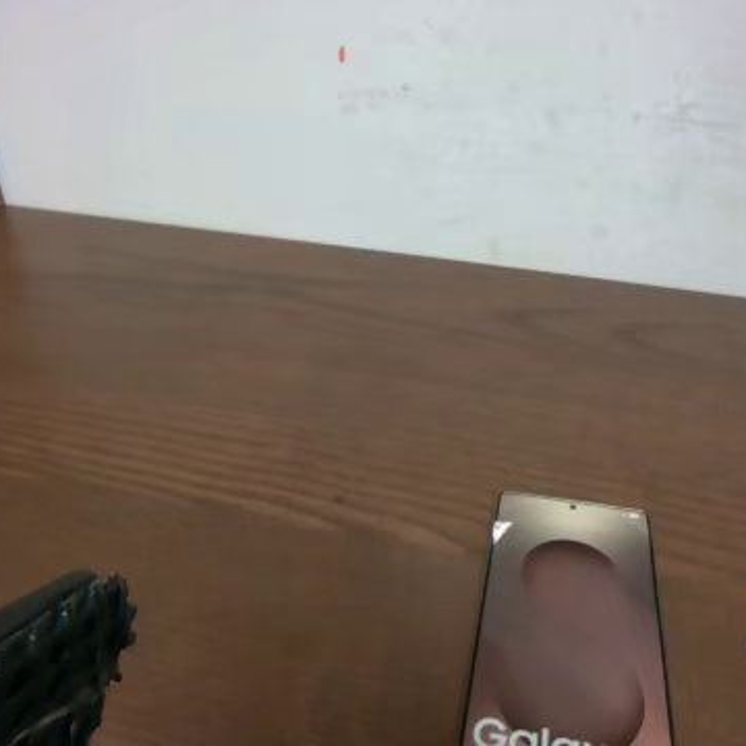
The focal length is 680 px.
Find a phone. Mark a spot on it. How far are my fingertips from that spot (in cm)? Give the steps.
Where the fingertips would meet: pixel (436, 612), depth ~ 9.5 cm
Phone: pixel (568, 680), depth ~ 25.6 cm
Forward = object depth - fingertip depth = 25.6 - 9.5 = 16.1 cm
Right of the fingertips ~ 4.9 cm
Down from the fingertips ~ 8.3 cm
Straight-line distance = sqrt(forward**2 + right**2 + down**2) = sqrt(16.1**2 + 4.9**2 + 8.3**2) = 18.8 cm
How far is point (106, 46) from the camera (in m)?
0.568
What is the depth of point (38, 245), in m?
0.590
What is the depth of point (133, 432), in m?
0.379
